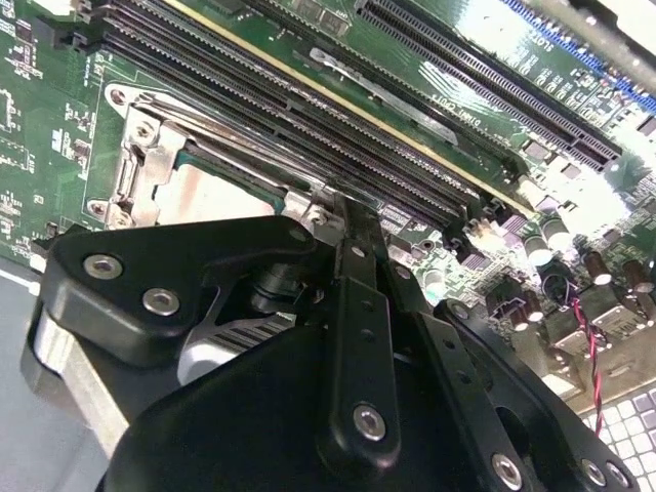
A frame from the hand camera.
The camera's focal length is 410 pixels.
<question>Point x=624, y=252 — depth?</question>
<answer>Approximately 16 centimeters.</answer>
<question>What distance separates point x=488, y=312 from the camera?</question>
<answer>Approximately 18 centimeters.</answer>
<question>depth from camera for point x=26, y=195</question>
<answer>Approximately 18 centimeters.</answer>
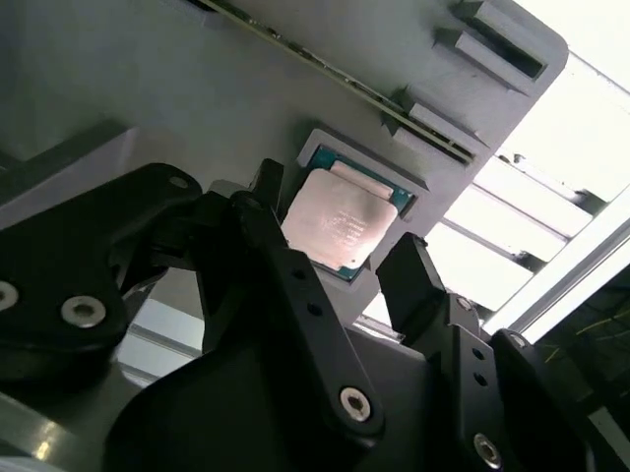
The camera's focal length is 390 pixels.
<question>Point x=627, y=352 — depth?</question>
<answer>Approximately 131 centimeters.</answer>
<question>What distance separates point x=606, y=348 from the camera?</question>
<answer>Approximately 130 centimeters.</answer>
<question>depth from camera for point x=499, y=407</question>
<answer>Approximately 8 centimeters.</answer>
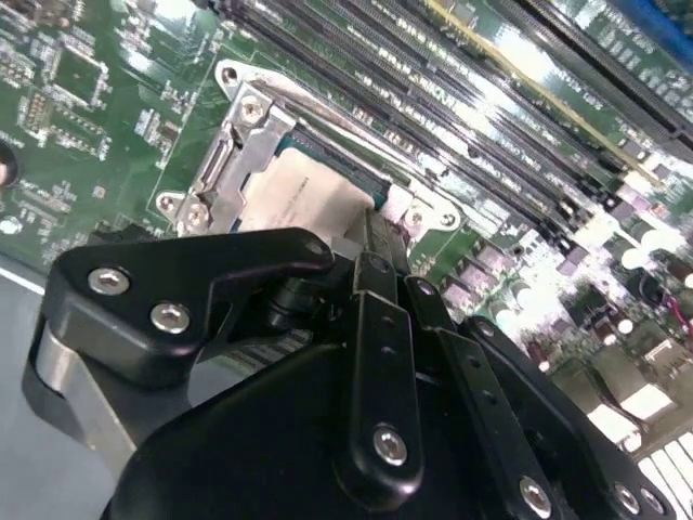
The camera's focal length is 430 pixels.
<question>Point x=462, y=442 — depth?</question>
<answer>Approximately 8 centimeters.</answer>
<question>What distance separates point x=221, y=424 from the camera?</question>
<answer>Approximately 6 centimeters.</answer>
<question>depth from camera for point x=118, y=116</question>
<answer>Approximately 16 centimeters.</answer>
